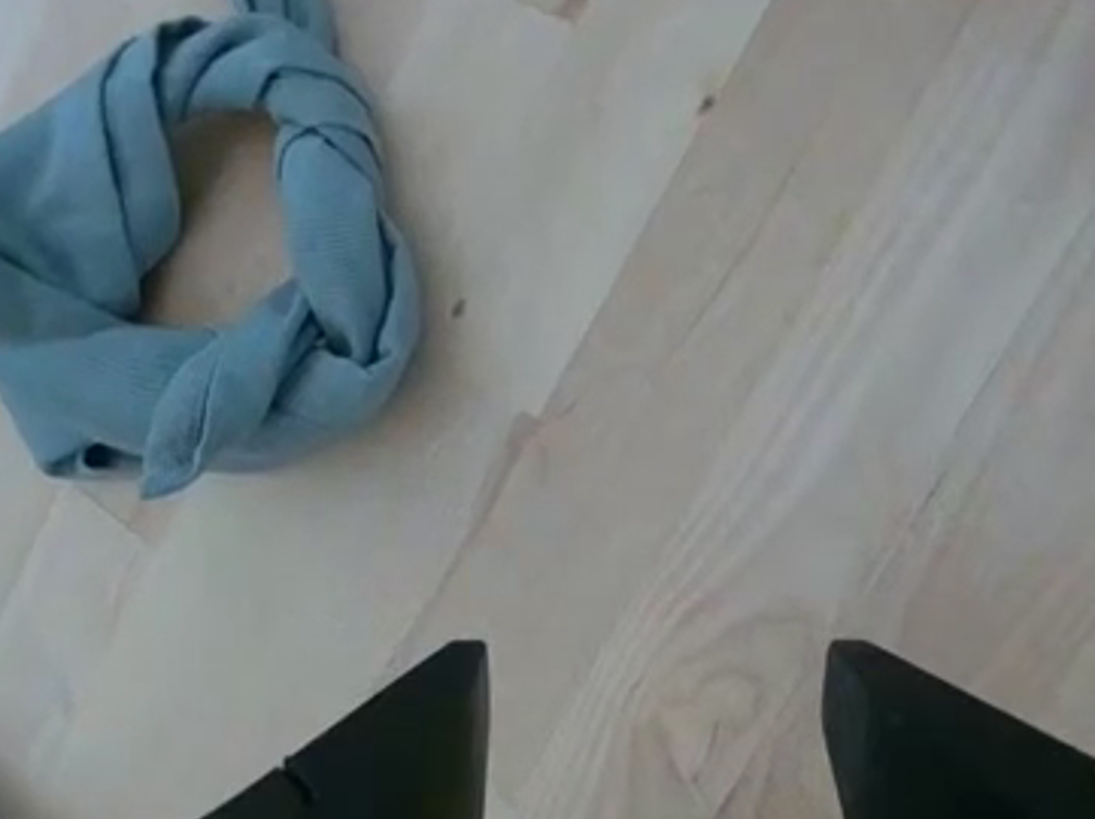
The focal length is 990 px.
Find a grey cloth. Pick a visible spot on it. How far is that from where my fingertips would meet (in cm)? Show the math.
Where the fingertips would meet: at (666, 694), depth ≈ 11.0 cm
Grey cloth: at (43, 219), depth ≈ 29.4 cm
Forward = object depth − fingertip depth = 29.4 − 11.0 = 18.4 cm
Right of the fingertips ≈ -17.0 cm
Down from the fingertips ≈ -11.0 cm
Straight-line distance = √(forward² + right² + down²) = √(18.4² + (-17.0)² + (-11.0)²) = 27.4 cm
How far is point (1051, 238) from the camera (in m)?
0.22
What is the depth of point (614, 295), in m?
0.26
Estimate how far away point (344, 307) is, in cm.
25.3
